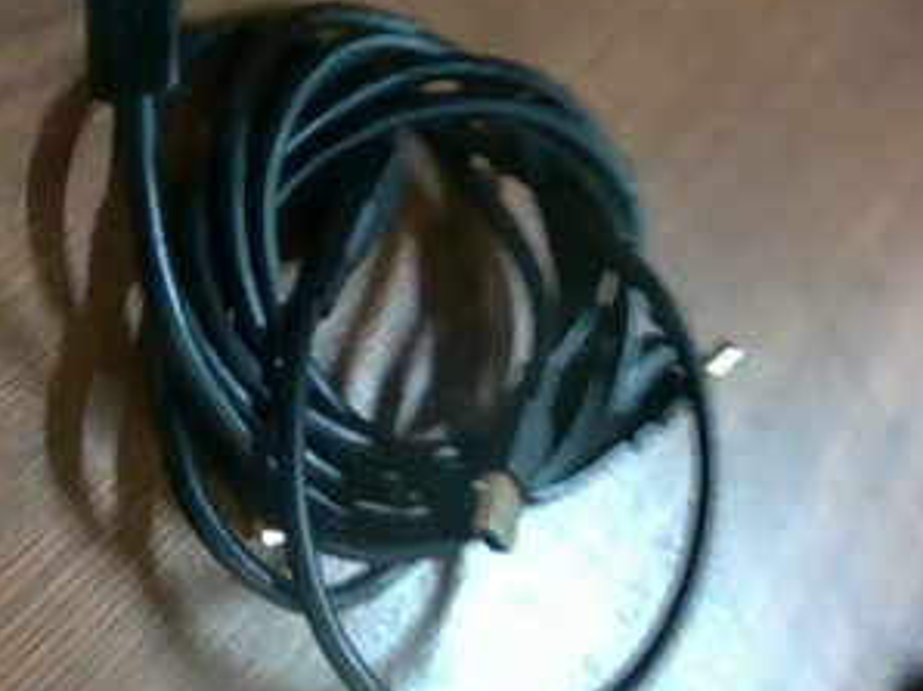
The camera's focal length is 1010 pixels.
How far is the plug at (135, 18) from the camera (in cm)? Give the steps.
Physical span: about 1.5 cm
Endpoints: (85, 18), (178, 18)
Apparent span = 178 - 85 = 93 px
Distance from the camera = focal length * physical span / apparent span = 1010 * 1.5 / 93 = 16.3 cm
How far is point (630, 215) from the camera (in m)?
0.24
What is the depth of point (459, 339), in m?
0.25
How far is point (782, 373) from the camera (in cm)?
31.6
